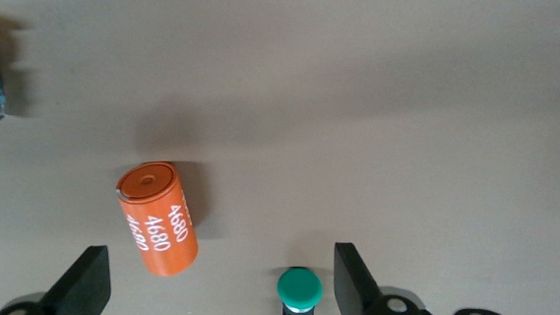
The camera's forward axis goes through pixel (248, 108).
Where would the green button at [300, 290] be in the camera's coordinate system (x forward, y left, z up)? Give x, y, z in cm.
[32.3, -4.5, -15.5]
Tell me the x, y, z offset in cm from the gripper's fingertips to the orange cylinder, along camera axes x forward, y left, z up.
[10.6, 5.9, 0.3]
